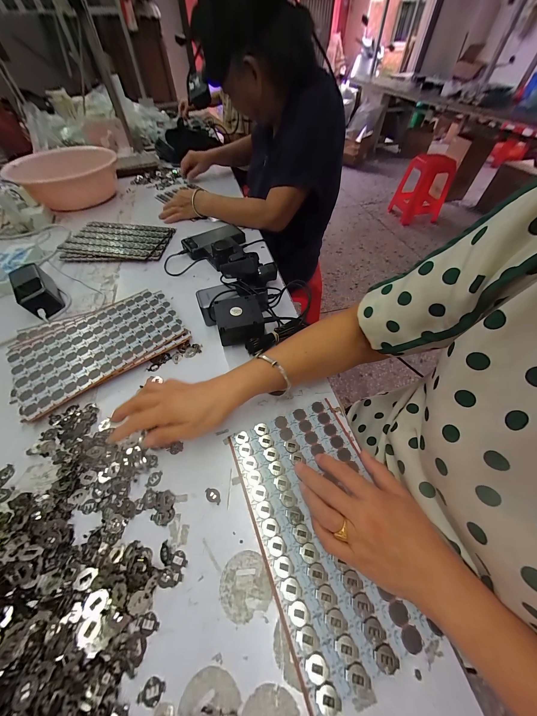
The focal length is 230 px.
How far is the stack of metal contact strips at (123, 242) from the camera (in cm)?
63.3
